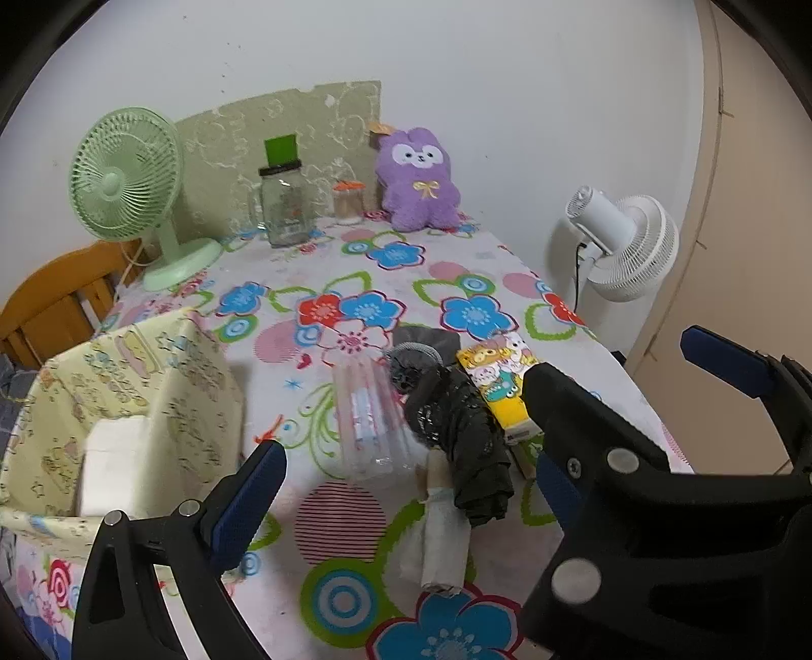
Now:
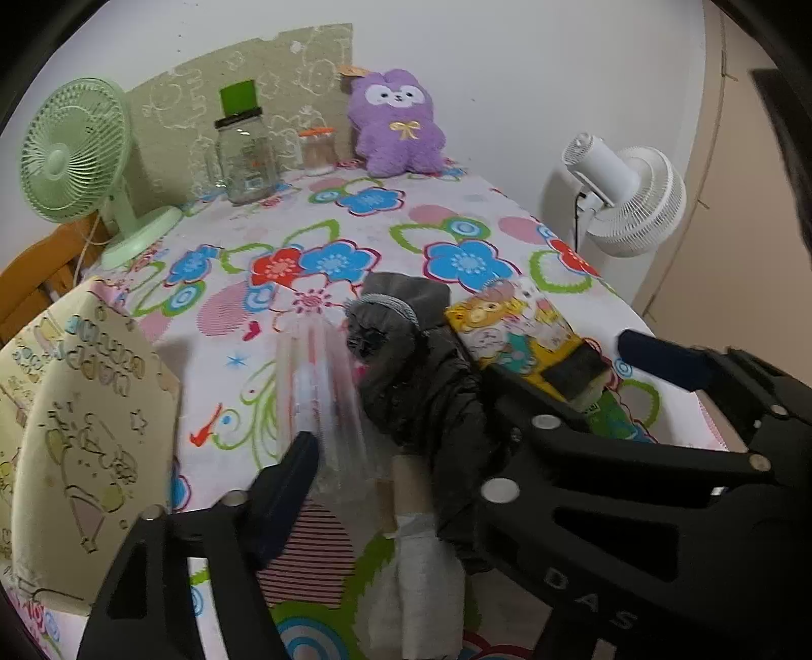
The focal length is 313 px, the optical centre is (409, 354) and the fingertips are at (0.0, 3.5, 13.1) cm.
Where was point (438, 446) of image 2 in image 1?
[455, 443]
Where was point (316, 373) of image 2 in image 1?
[370, 396]
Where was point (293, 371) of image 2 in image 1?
[350, 393]
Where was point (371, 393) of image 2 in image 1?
[412, 410]
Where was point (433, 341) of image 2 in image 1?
[453, 374]
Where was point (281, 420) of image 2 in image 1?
[344, 428]
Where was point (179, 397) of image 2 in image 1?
[244, 408]
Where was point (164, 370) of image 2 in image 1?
[235, 386]
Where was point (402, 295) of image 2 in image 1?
[427, 342]
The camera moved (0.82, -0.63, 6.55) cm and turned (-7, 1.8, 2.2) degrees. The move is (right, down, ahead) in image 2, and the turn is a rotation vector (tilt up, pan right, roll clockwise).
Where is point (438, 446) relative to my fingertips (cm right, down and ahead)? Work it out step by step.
In image 1: (455, 443)
Lens distortion: small
Corrected for the turn = (455, 443) rotated by (7, -1.8, -2.2) degrees = (446, 401)
Disparity in y = 401 − 446 = -45 px
Pixels from centre = 401 − 354 = 47 px
Depth = (focal length × move down − pixels from centre × move ahead) ÷ disparity = (313 × (-0.63) − 47 × 6.55) ÷ (-45) = (-197.19 − 307.85) ÷ (-45) = -505.04 ÷ (-45) = 11.2 cm
Right of the camera = (x − centre x) × depth ÷ focal length = (438 − 409) × 11.2 ÷ 313 = 1.0 cm
Down from the camera = (y − centre y) × depth ÷ focal length = (446 − 354) × 11.2 ÷ 313 = 3.3 cm
From the fingertips = (right, down, depth) − fingertips = (1.0, 3.3, 11.2) − (0.0, 3.5, 13.1) = (1.0, -0.2, -1.9) cm
Between the fingers? yes
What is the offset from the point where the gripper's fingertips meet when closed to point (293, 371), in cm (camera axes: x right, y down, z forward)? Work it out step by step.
In image 1: (350, 393)
Lens distortion: too large to triangulate
Estimated depth ≈ 15.5 cm
Right of the camera ≈ -6.0 cm
Down from the camera ≈ 0.9 cm
From the fingertips = (right, down, depth) − fingertips = (-6.0, 0.9, 15.5) − (0.0, 3.5, 13.1) = (-6.0, -2.6, 2.4) cm
Between the fingers? no
